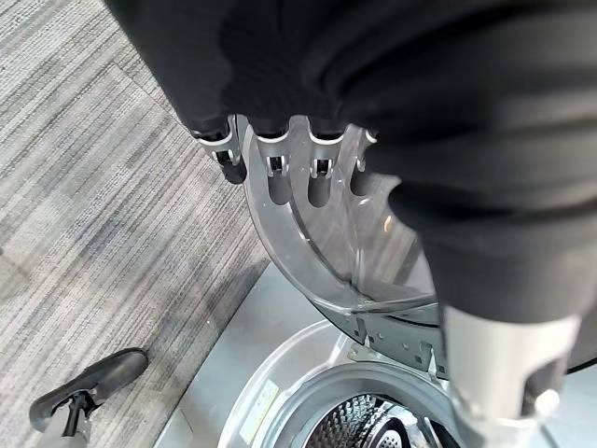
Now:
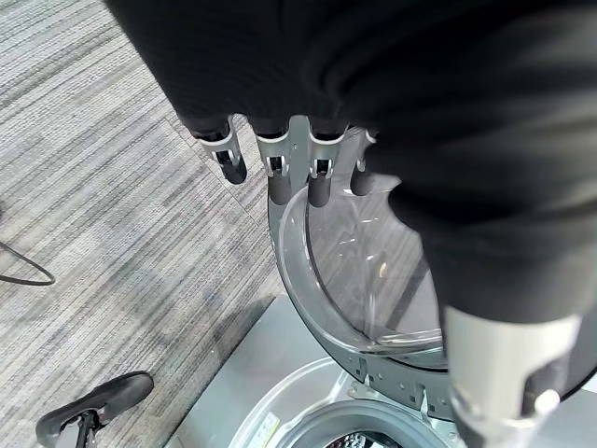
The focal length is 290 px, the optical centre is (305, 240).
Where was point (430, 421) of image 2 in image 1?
[440, 382]
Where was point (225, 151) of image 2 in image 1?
on the gripper
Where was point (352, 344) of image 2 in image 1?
[348, 306]
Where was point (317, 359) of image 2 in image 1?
[314, 323]
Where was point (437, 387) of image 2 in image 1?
hidden
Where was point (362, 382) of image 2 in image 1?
[362, 343]
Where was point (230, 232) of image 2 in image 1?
[211, 193]
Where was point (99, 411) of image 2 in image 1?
[90, 391]
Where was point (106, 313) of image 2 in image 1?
[83, 291]
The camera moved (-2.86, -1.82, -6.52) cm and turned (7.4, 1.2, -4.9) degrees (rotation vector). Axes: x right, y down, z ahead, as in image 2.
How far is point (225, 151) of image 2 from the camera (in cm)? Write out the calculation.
Match in image 1: it moves with the camera, so can't triangulate
Depth ≈ 14.2 cm
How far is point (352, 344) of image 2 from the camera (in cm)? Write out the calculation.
Match in image 1: (348, 306)
Lens distortion: small
Without the rotation = (348, 306) rotated by (-7.4, -1.2, 4.9) degrees = (336, 350)
Parallax in x = 336 − 352 = -16 px
Pixels from centre = 336 − 305 = 31 px
Depth = (focal length × move right − pixels from centre × move ahead) ÷ parallax = (290 × (-2.86) − 31 × (-6.52)) ÷ (-16) = (-829.4 − (-202.12)) ÷ (-16) = -627.28 ÷ (-16) = 39.2 cm
